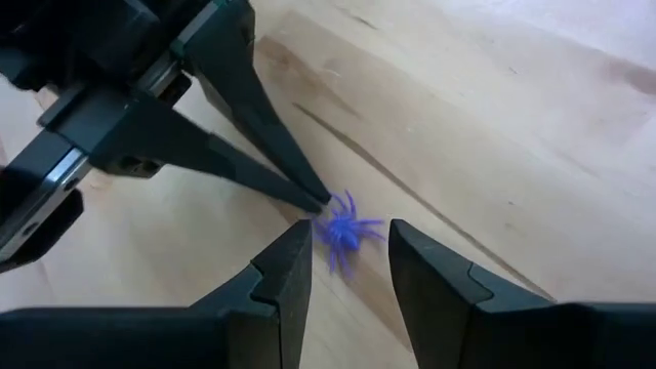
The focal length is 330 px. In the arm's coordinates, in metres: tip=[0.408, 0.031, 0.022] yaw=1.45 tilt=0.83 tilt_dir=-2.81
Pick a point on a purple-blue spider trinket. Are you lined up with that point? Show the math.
Purple-blue spider trinket: pixel (343, 232)
Going straight down, the gripper lands at: (382, 252)
Gap right in the image ≈ -0.016 m
Gap up in the image ≈ 0.009 m
Image right, in the arm's axes = (cos(yaw), sin(yaw)) = (cos(1.45), sin(1.45)) = (0.121, 0.993)
Image up, in the arm's axes = (-sin(yaw), cos(yaw)) = (-0.993, 0.121)
Move = gap right × image right + gap up × image up = -0.016 × (0.121, 0.993) + 0.009 × (-0.993, 0.121) = (-0.011, -0.015) m
Goal = tip + move = (0.408, 0.031) + (-0.011, -0.015) = (0.397, 0.016) m
Length of the move = √((-0.011)² + (-0.015)²) = 0.019 m
Lined up (within 0.02 m)? 0.019 < 0.02, so yes
